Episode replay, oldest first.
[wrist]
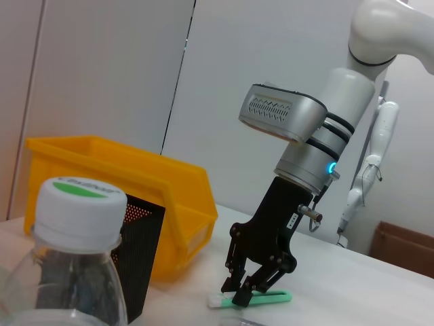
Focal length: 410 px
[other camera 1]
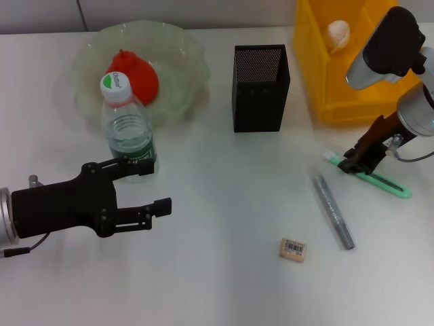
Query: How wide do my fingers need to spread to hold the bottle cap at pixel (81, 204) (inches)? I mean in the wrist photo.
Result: around 1.2 inches
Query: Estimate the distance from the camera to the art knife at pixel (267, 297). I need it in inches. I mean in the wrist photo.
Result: around 19.3 inches
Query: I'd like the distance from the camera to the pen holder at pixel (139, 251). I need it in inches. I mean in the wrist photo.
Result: around 14.2 inches
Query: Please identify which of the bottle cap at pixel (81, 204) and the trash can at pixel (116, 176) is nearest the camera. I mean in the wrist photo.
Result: the bottle cap
